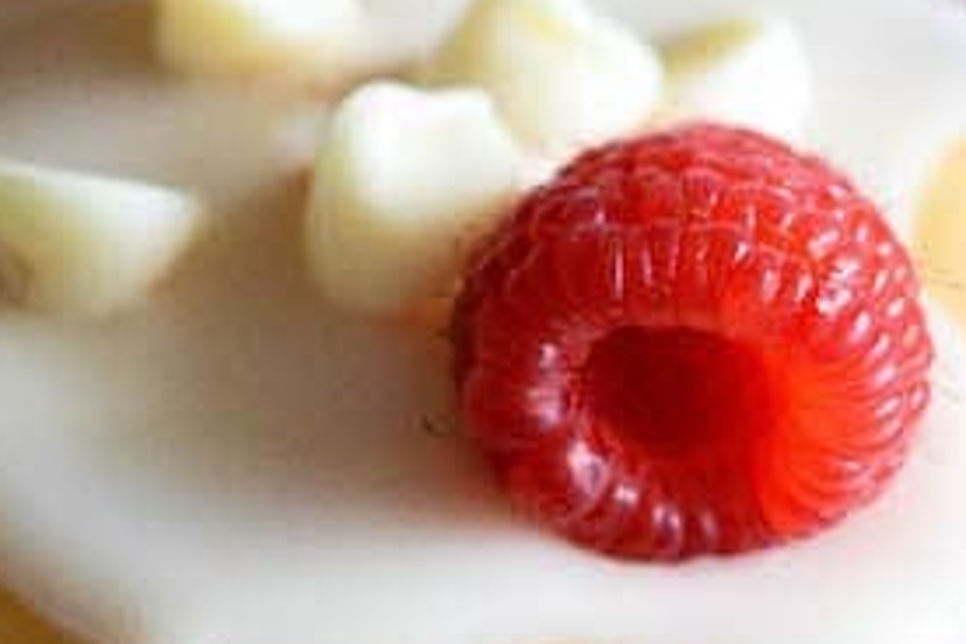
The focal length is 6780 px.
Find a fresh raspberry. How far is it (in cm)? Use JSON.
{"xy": [691, 344], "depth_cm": 29.3}
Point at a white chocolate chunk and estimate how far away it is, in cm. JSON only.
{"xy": [407, 194], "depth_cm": 30.0}
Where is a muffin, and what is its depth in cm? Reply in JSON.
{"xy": [407, 488], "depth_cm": 29.5}
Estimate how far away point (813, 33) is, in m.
0.32
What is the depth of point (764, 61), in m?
0.31
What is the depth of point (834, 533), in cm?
29.6
